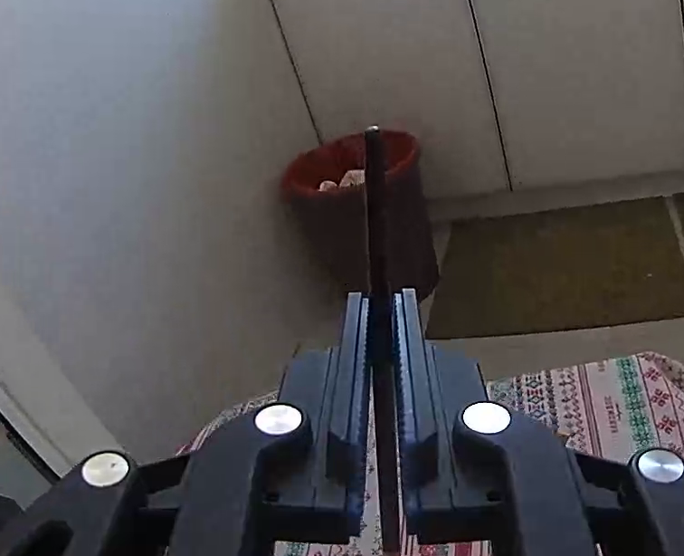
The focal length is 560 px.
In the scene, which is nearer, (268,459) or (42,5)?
(268,459)

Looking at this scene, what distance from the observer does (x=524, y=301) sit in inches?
39.61

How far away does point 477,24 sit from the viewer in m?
0.943

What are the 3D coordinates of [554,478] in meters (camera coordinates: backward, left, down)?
(-0.068, -0.028, 0.028)

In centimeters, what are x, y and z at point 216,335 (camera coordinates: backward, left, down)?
(-88.9, 20.2, 9.7)

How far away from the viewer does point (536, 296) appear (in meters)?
1.005

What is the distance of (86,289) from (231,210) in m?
0.336

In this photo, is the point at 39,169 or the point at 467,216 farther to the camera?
the point at 467,216

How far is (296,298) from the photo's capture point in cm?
111.2

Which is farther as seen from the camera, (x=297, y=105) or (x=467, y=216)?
(x=467, y=216)

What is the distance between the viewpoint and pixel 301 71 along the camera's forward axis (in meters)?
1.126

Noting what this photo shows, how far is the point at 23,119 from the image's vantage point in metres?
0.558

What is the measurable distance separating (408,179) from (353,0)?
1.234 feet

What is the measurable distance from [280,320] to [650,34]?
0.883m

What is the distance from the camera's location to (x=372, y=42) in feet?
3.389

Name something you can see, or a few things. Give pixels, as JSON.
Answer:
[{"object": "black chopstick", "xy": [373, 192]}]

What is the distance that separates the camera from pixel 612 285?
949 mm

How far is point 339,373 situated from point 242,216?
35.09 inches
